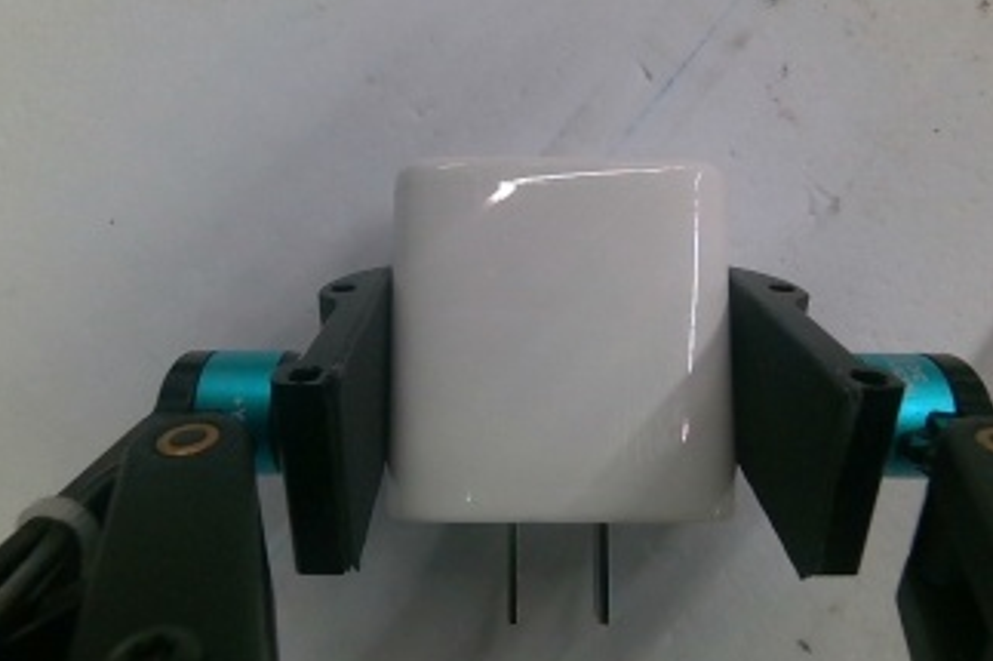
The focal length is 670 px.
Question: Judging by the image, how wide do you think the white charger block is? Report lengths in cm. A rough figure will do.
Answer: 4 centimetres.

Question: how far away is the white charger block from the camera in this shot
Report lengths in cm. A rough figure will do.
Answer: 8 centimetres.

